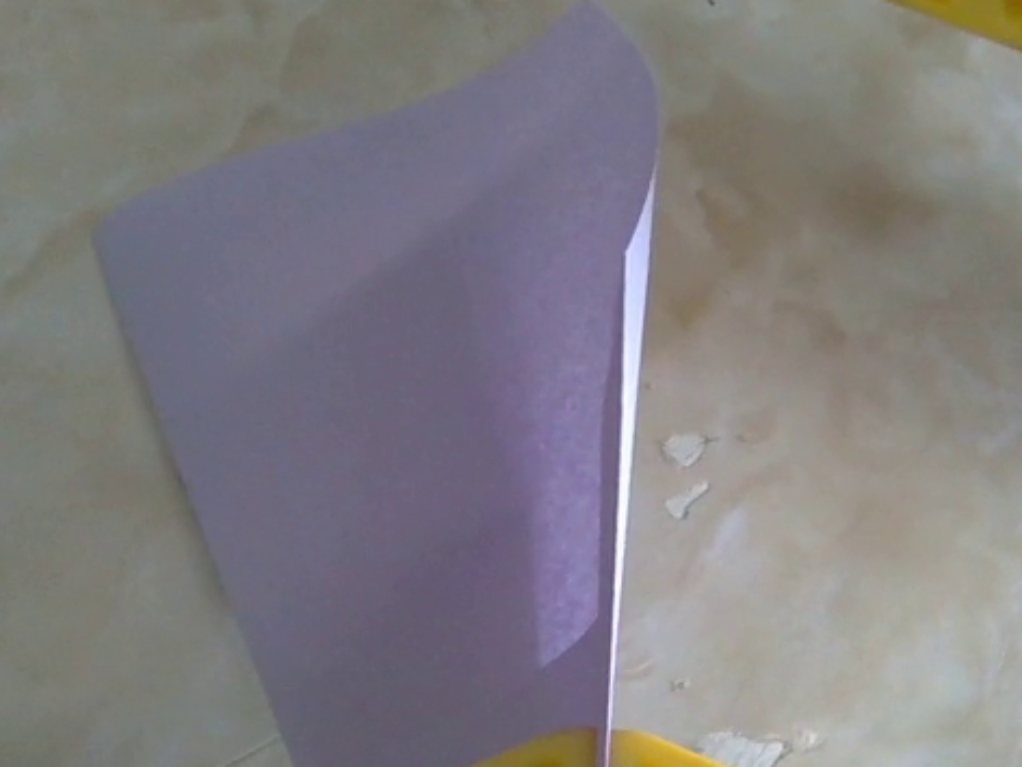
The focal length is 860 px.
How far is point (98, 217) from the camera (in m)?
0.141
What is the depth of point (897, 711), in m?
0.158
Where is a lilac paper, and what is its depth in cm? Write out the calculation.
Position in the image: (382, 317)
Edges: (202, 529), (638, 360)
Apparent size = sqrt((638 - 202)^2 + (529 - 360)^2) = 468 px
Physical size ≈ 8.3 cm
Distance = focal length * physical size / apparent size = 860 * 8.3 / 468 = 15.3 cm
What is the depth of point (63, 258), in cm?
13.7
